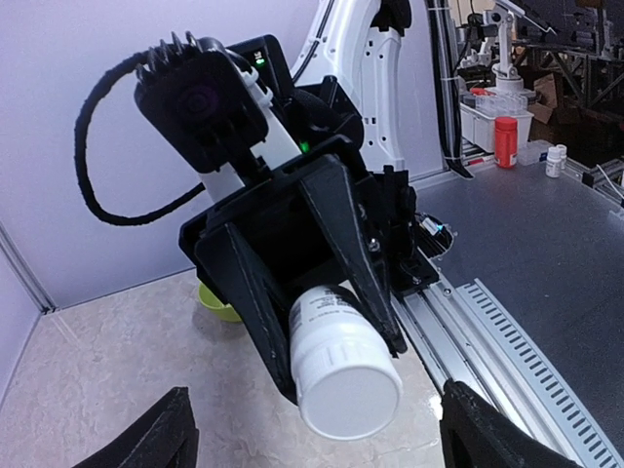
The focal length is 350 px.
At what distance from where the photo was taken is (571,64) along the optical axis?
2587 millimetres

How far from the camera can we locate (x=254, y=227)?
0.16m

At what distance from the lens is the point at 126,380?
0.42 meters

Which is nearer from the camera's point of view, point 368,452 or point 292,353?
point 292,353

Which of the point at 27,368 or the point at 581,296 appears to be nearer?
the point at 581,296

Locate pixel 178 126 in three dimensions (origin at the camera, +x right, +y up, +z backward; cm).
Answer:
(-4.7, 3.8, -11.0)

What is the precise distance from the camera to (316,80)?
0.29 meters

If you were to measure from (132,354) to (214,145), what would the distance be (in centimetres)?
47.4

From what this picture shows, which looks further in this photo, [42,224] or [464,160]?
[464,160]

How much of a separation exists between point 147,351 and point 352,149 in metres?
0.46

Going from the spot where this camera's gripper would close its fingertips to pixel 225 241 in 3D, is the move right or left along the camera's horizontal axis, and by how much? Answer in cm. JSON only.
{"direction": "left", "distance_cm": 3.8}

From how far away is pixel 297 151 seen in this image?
170 mm

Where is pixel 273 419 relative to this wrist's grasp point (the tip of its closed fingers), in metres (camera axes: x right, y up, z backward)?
(-0.045, -0.154, -0.248)

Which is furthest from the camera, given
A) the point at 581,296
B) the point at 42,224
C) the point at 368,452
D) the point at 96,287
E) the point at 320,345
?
the point at 96,287

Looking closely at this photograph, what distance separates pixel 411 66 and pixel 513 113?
0.29 metres

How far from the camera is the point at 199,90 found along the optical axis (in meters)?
0.10

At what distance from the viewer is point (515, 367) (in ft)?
1.04

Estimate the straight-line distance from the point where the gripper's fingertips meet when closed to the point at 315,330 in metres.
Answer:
0.02

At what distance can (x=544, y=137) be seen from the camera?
7.094ft

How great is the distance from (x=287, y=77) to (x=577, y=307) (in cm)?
43.4

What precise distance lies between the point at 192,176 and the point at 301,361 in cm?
59.3

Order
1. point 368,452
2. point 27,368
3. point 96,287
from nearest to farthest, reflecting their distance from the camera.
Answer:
point 368,452
point 27,368
point 96,287

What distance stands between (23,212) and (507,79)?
1.52 meters

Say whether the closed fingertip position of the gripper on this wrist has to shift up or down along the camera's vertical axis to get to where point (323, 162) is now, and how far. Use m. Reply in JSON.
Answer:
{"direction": "up", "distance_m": 0.083}

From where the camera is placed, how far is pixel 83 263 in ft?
2.15

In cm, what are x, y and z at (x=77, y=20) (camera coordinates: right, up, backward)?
(-41.0, 37.2, -41.9)

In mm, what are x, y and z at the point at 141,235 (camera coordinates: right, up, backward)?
(-357, -2, -659)
